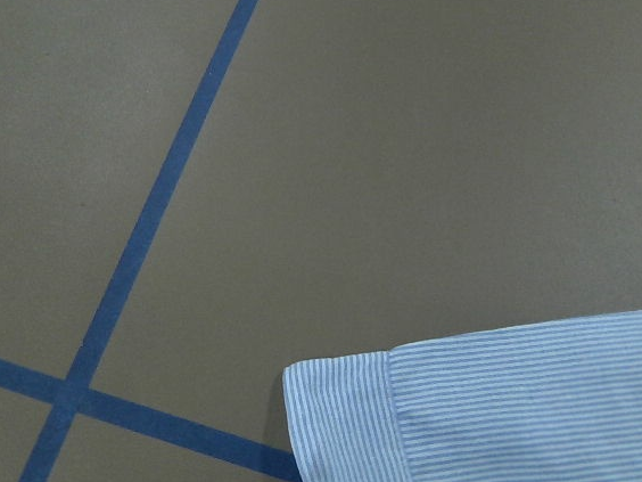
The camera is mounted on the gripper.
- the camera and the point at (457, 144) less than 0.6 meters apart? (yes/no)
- Yes.
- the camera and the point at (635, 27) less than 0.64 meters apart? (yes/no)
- Yes.
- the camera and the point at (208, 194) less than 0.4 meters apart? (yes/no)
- Yes.
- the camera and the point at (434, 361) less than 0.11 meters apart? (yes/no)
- No.
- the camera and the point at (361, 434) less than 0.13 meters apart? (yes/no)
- No.
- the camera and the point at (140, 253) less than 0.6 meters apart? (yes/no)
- Yes.
